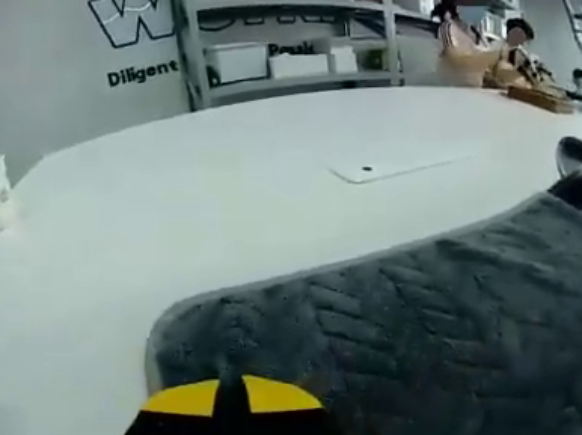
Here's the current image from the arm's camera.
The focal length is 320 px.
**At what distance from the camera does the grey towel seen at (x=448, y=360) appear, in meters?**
Looks like 0.119 m.

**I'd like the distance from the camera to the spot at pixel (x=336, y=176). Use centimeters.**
About 30.8 cm.

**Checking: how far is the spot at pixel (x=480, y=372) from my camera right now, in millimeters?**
I'd estimate 110 mm.

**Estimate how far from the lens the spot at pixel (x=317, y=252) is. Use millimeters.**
Roughly 200 mm.

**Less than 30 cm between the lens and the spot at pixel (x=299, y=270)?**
Yes.

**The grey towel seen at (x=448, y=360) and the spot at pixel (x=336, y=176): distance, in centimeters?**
I'd say 21.5 cm.

